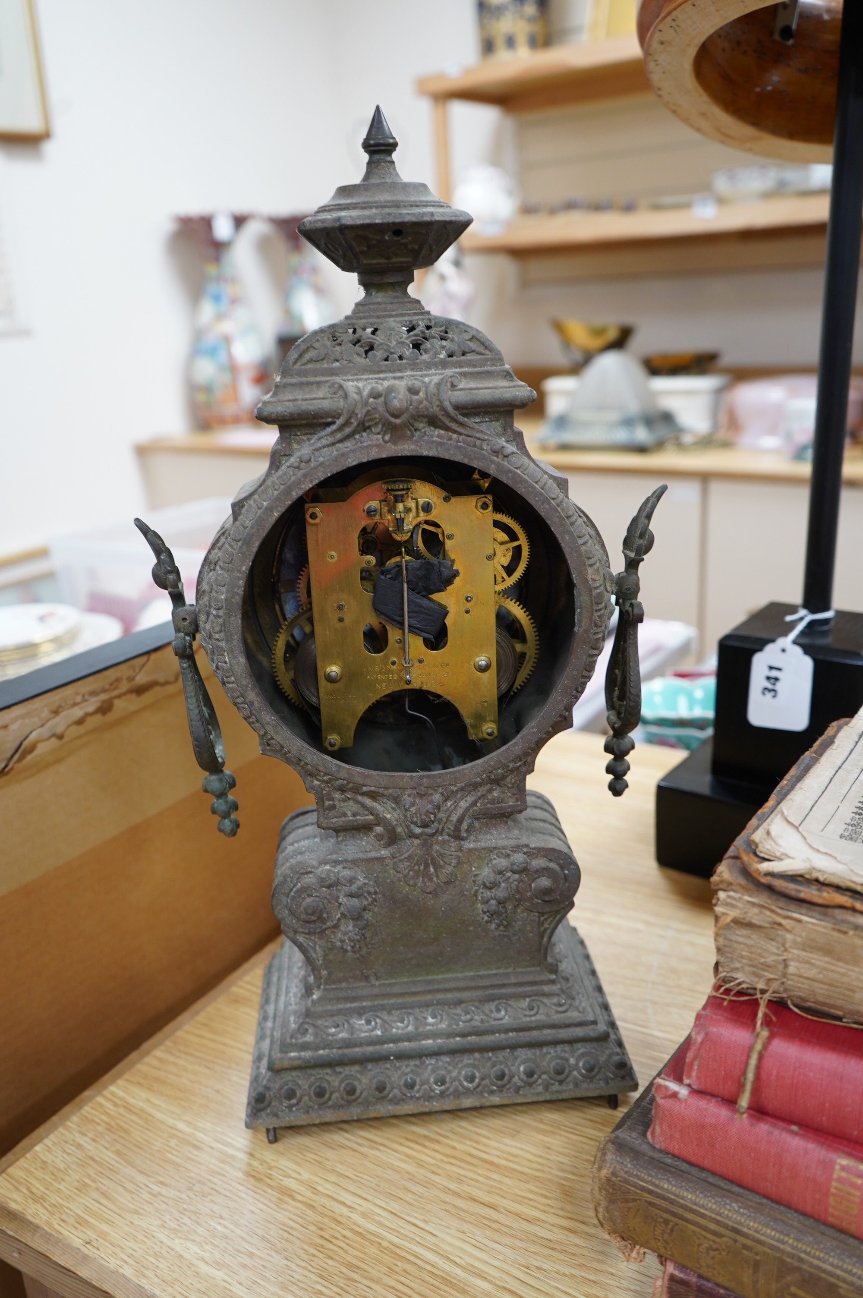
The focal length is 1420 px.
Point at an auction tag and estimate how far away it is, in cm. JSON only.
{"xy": [780, 687], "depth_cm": 77.2}
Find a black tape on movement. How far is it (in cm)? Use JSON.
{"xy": [417, 595], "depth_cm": 64.9}
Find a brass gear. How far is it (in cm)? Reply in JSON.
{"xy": [291, 649], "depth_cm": 66.9}
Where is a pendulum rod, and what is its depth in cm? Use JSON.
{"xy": [405, 617], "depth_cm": 64.7}
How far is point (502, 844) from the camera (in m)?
0.665
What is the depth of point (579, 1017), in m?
0.666
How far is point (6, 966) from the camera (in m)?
0.679
